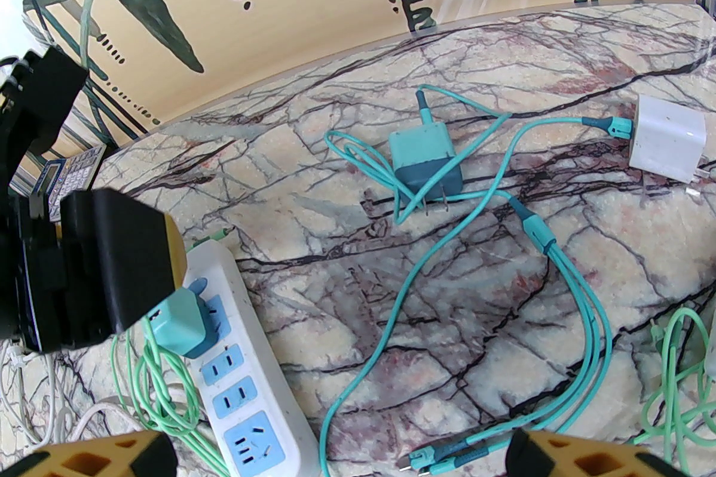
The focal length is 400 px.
### Suppose the robot is aiming for the darker teal charger but is positioned above the white adapter by mistake. To fix this, should it move left or right?
(A) left (B) right
(A)

### A point further along the ray from the darker teal charger past the white adapter lies on which side of the white adapter, right or left?
(A) left (B) right
(B)

